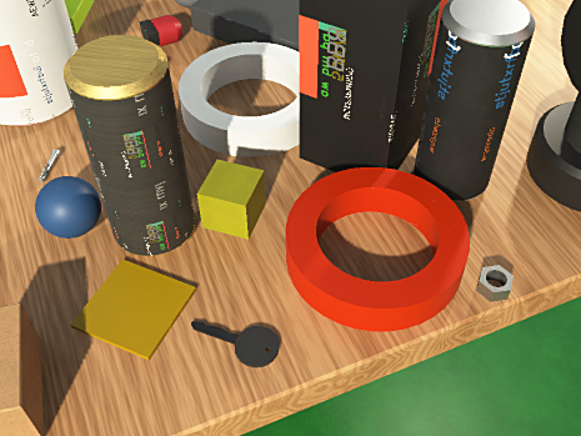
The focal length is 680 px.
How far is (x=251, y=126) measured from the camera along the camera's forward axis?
1.593ft

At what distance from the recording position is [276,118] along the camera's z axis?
492mm

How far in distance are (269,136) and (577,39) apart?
0.693ft

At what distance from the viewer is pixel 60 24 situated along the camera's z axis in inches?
19.25

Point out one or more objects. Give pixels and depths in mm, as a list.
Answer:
- nut (491, 290): 407 mm
- plug (161, 30): 576 mm
- can (471, 90): 394 mm

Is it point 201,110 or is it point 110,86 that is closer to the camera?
point 110,86

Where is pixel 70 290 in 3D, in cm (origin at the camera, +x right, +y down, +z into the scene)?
(-13.4, 4.4, 42.4)

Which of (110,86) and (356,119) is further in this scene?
(356,119)

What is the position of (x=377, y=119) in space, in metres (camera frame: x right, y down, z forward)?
(0.056, -0.063, 0.432)

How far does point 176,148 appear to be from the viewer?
391 mm

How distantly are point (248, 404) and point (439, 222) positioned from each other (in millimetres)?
160

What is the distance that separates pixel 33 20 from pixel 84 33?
0.14 meters

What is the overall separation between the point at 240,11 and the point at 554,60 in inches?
10.64

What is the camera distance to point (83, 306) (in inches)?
16.36

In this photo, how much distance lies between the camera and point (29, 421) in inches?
13.51

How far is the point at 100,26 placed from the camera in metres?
0.61

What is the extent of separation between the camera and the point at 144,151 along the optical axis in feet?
1.22
